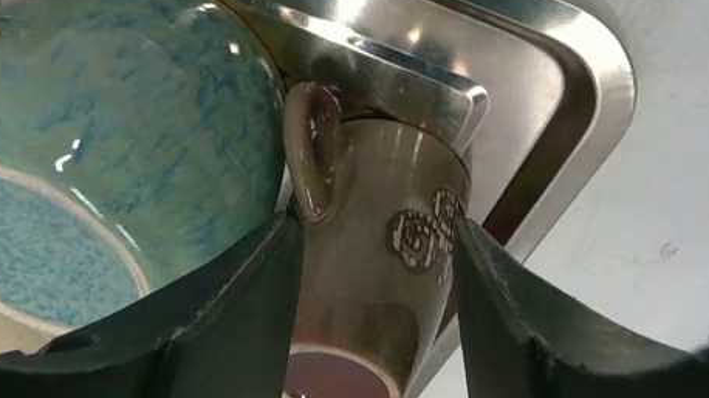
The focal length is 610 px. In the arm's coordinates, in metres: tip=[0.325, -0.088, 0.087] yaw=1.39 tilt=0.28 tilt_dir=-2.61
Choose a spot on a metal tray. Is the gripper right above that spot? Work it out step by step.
Metal tray: at (431, 39)
Where the gripper would land: (423, 78)
Error right in the image ≈ 0.002 m
Error up in the image ≈ 0.015 m
Image right, in the arm's axes = (cos(yaw), sin(yaw)) = (cos(1.39), sin(1.39)) = (0.180, 0.984)
Image up, in the arm's axes = (-sin(yaw), cos(yaw)) = (-0.984, 0.180)
Move = error right × image right + error up × image up = 0.002 × (0.180, 0.984) + 0.015 × (-0.984, 0.180) = (-0.014, 0.005) m
New position = tip + move = (0.325, -0.088) + (-0.014, 0.005) = (0.311, -0.083) m
Distance to move = √((-0.014)² + 0.005²) = 0.015 m
Lined up (within 0.02 m)? 0.015 < 0.02, so yes
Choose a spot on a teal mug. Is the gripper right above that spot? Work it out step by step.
Teal mug: at (93, 150)
Where the gripper would land: (423, 78)
Error right in the image ≈ -0.065 m
Error up in the image ≈ 0.020 m, ignoring height (the point only appears below the landing spot because of the viewpoint)
Image right, in the arm's axes = (cos(yaw), sin(yaw)) = (cos(1.39), sin(1.39)) = (0.180, 0.984)
Image up, in the arm's axes = (-sin(yaw), cos(yaw)) = (-0.984, 0.180)
Move = error right × image right + error up × image up = -0.065 × (0.180, 0.984) + 0.020 × (-0.984, 0.180) = (-0.031, -0.060) m
New position = tip + move = (0.325, -0.088) + (-0.031, -0.060) = (0.294, -0.148) m
Distance to move = √((-0.031)² + (-0.060)²) = 0.068 m
Lined up (within 0.02 m)? 0.068 ≥ 0.02, so no
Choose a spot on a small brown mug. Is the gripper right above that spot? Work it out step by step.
Small brown mug: at (383, 191)
Where the gripper would land: (423, 78)
Error right in the image ≈ -0.006 m
Error up in the image ≈ -0.021 m
Image right, in the arm's axes = (cos(yaw), sin(yaw)) = (cos(1.39), sin(1.39)) = (0.180, 0.984)
Image up, in the arm's axes = (-sin(yaw), cos(yaw)) = (-0.984, 0.180)
Move = error right × image right + error up × image up = -0.006 × (0.180, 0.984) + (-0.021) × (-0.984, 0.180) = (0.020, -0.010) m
New position = tip + move = (0.325, -0.088) + (0.020, -0.010) = (0.345, -0.098) m
Distance to move = √(0.020² + (-0.010)²) = 0.022 m
Lined up (within 0.02 m)? 0.022 ≥ 0.02, so no
